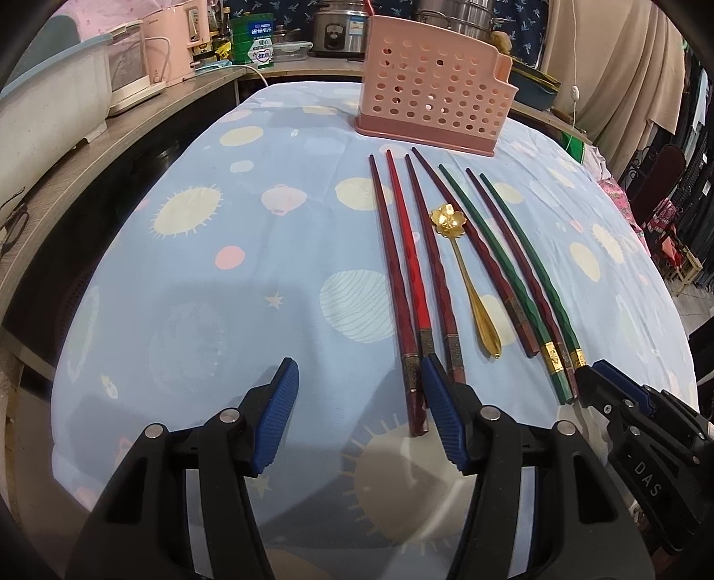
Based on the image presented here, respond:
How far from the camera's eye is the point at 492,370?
131 millimetres

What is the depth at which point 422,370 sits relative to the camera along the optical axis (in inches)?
4.69

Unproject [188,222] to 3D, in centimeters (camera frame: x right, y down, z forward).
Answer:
(-12.7, -5.0, 17.4)

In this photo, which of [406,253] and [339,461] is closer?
[339,461]

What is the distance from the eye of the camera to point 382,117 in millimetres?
263

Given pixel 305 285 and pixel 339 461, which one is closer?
pixel 339 461

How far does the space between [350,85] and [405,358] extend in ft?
1.795

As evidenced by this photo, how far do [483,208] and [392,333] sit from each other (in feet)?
0.504

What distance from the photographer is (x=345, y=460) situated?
0.101 meters

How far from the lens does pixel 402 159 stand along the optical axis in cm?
25.0

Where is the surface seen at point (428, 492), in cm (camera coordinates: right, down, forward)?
(3.1, 8.9, 9.3)

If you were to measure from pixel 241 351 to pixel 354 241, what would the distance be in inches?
3.84

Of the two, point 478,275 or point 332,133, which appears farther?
point 332,133

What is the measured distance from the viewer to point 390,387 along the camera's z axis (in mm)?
123

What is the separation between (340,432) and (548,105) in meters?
1.066

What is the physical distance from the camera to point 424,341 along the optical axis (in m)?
0.136

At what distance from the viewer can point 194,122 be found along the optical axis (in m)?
0.466

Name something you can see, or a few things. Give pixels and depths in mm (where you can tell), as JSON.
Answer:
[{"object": "red chopsticks", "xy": [417, 285], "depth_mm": 157}, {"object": "blue patterned tablecloth", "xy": [188, 312], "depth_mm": 134}, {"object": "gold flower-headed spoon", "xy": [467, 276], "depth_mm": 168}, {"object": "wooden counter", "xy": [89, 160]}, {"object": "pink perforated utensil basket", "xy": [435, 93], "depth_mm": 233}]
